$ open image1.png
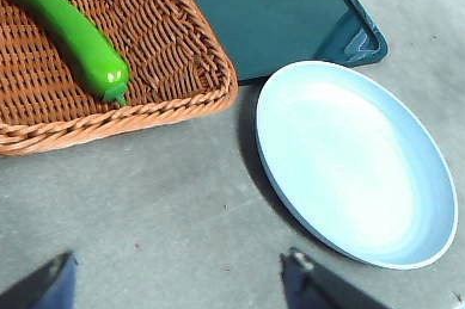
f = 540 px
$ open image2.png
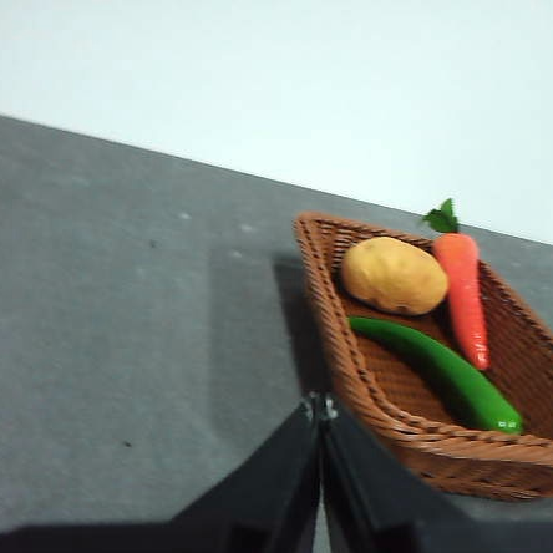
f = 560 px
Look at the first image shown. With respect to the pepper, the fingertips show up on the right side of the frame.
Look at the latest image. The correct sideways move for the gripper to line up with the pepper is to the right.
